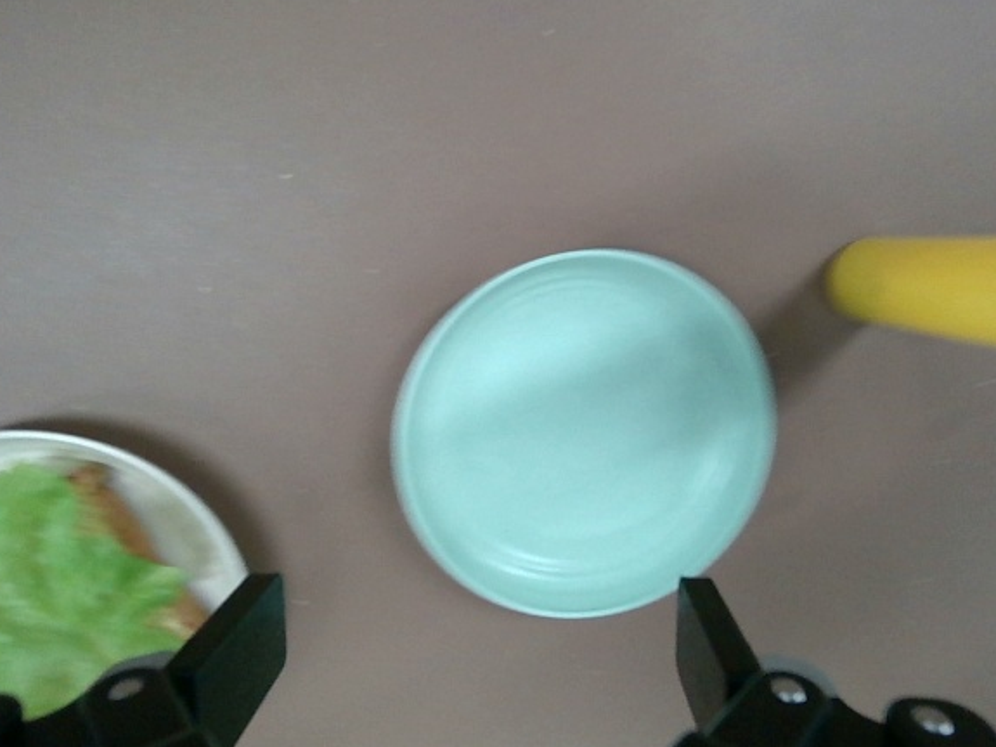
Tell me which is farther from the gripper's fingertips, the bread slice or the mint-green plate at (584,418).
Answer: the bread slice
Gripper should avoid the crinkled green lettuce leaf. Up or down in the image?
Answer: up
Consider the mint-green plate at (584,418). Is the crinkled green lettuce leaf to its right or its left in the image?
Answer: left
